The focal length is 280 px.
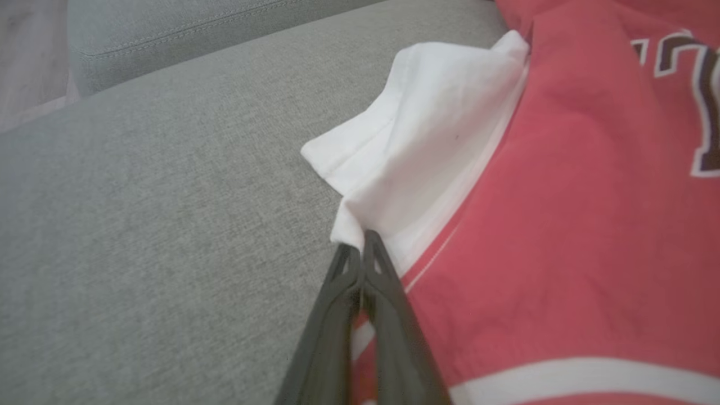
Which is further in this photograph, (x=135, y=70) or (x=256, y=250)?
(x=135, y=70)

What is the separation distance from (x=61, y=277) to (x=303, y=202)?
9.8 cm

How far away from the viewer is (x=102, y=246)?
0.348ft

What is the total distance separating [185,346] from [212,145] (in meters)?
0.09

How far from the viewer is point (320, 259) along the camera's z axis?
0.10m

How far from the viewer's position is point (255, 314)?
91mm

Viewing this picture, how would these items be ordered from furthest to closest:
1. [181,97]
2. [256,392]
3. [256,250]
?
[181,97] > [256,250] > [256,392]

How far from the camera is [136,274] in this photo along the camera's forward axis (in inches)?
3.92

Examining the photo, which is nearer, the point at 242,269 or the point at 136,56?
the point at 242,269

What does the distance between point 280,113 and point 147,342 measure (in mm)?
111

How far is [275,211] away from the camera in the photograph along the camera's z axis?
0.363 feet

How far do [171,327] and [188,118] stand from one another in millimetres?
107

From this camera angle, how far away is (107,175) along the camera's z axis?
4.93 inches

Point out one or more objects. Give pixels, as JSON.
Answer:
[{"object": "white sleeve fabric", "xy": [427, 146]}]

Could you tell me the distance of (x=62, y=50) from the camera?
0.977 ft

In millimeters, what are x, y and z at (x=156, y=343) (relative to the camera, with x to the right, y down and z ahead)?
(-67, 43, 88)

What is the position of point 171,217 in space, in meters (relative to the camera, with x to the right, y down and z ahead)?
(-0.078, 0.001, 0.111)

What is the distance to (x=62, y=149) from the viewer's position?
13.8cm
